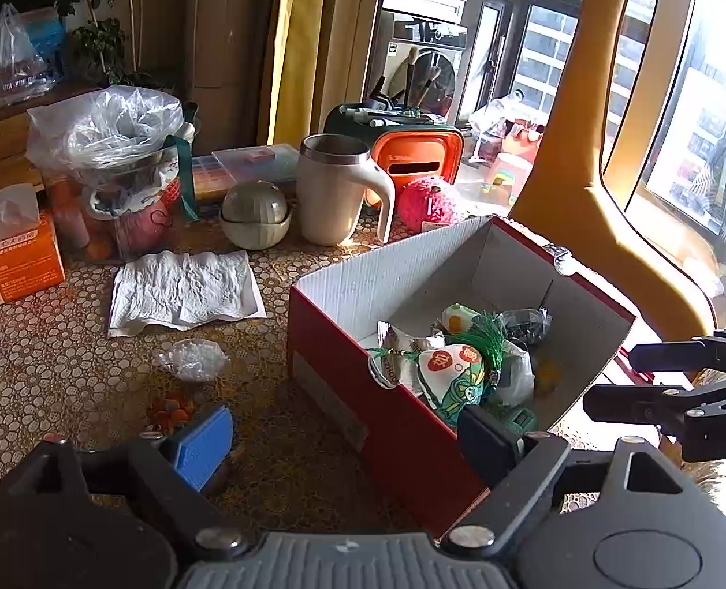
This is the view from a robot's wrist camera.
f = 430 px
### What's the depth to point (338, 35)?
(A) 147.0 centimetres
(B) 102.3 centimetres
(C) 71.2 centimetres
A

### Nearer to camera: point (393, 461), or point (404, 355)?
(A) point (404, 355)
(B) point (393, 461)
B

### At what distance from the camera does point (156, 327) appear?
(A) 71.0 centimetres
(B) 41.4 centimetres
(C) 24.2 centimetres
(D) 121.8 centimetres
B

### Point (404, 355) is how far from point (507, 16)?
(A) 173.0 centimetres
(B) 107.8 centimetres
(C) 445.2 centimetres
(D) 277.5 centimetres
D

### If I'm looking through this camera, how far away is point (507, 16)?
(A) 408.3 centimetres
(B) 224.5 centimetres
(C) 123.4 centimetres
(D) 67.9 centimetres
B

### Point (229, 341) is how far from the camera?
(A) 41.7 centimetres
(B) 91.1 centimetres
A

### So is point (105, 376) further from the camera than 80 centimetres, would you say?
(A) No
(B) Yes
A

